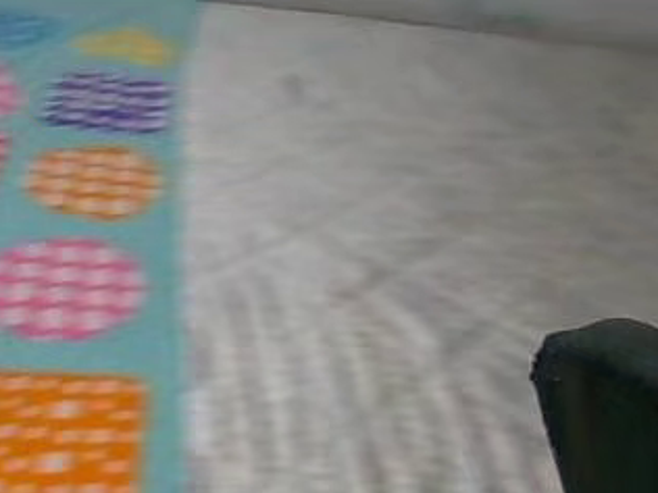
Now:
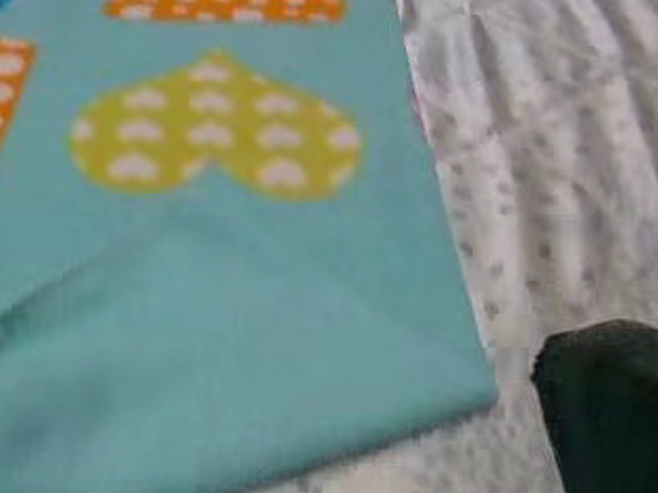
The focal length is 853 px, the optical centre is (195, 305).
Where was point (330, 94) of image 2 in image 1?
out of view
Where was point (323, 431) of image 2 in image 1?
out of view
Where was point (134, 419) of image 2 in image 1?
out of view
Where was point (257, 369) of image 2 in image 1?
out of view
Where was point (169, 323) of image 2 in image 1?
out of view
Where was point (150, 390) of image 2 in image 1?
out of view
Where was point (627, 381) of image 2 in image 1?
on the gripper
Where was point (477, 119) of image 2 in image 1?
out of view
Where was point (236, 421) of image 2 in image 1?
out of view
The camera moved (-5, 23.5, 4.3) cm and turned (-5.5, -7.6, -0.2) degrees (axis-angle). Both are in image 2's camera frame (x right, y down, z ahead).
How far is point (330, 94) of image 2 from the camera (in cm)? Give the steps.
In image 1: out of view, so can't triangulate
Depth ≈ 40.2 cm
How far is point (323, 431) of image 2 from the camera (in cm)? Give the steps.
In image 1: out of view, so can't triangulate
Depth ≈ 25.3 cm
